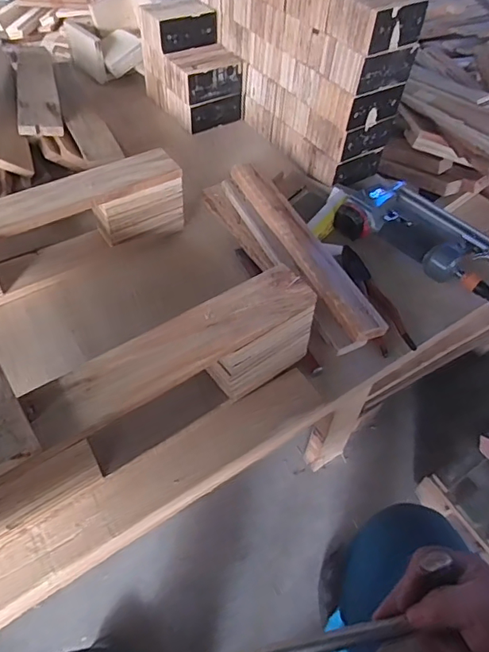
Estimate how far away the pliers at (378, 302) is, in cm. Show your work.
Edges: (334, 256), (387, 356)
Actual span across the line of sight ≈ 16.1 cm
Span in pixels = sqrt((387 - 334)^2 + (356 - 256)^2) = 113 px
Focal length ≈ 500 px
Depth = focal length * actual span / span in pixels = 500 * 16.1 / 113 = 71.2 cm
